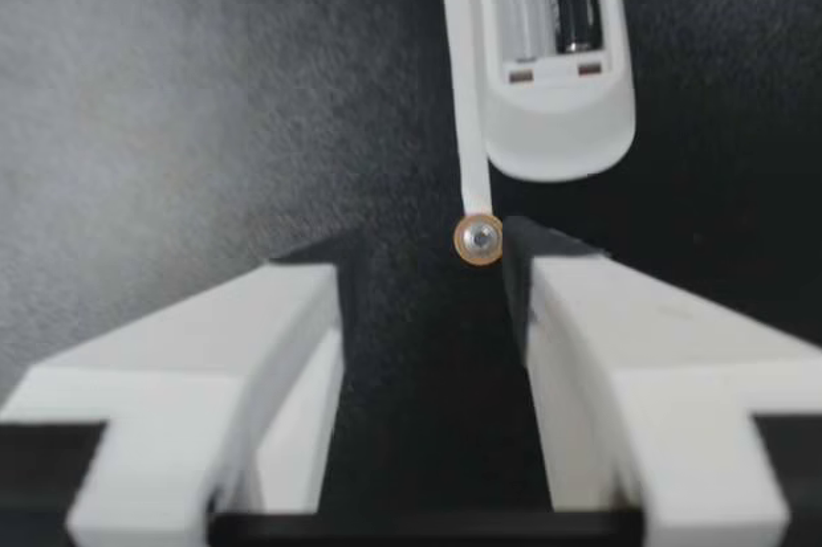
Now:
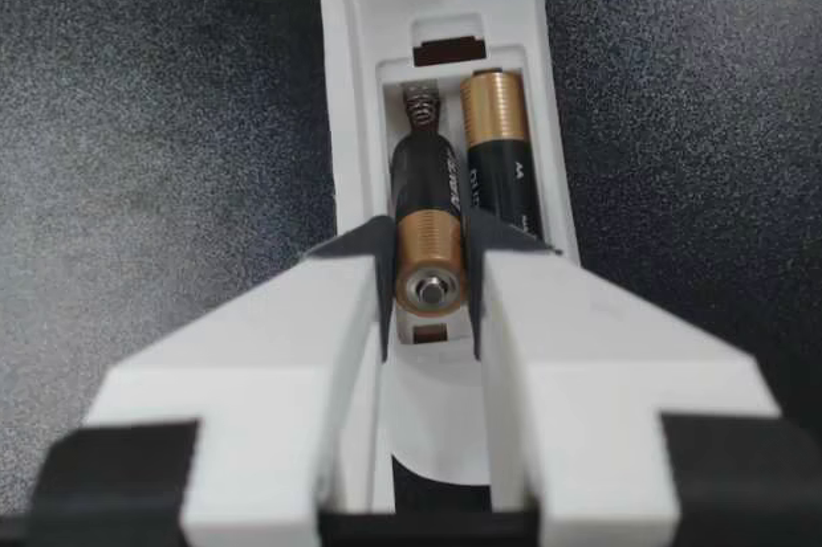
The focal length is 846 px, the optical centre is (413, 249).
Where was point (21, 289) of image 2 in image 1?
[217, 53]
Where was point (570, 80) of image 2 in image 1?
out of view
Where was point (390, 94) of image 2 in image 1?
out of view
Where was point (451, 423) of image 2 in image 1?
[534, 136]
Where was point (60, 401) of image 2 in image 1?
[254, 133]
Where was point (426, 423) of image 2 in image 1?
[517, 137]
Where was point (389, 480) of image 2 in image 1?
[487, 181]
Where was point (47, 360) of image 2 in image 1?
[241, 104]
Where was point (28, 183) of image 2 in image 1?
out of view
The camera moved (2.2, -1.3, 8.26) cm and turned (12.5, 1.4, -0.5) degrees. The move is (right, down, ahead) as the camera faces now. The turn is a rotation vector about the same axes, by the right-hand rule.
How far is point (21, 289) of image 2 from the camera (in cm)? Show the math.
In image 1: (217, 53)
Lens distortion: small
Corrected for the turn = (217, 53) rotated by (-12.5, -1.4, 0.5) degrees = (201, 239)
Disparity in x = 201 - 21 = 180 px
Pixels from centre = 201 - 413 = -212 px
Depth = (focal length * move right - pixels from centre * move ahead) / disparity = (846 * 2.2 - (-212) * 8.26) / 180 = (1861.2 - (-1751.12)) / 180 = 3612.32 / 180 = 20.1 cm
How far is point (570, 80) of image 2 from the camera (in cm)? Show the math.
In image 1: out of view, so can't triangulate
Depth by eye ≈ 20.2 cm
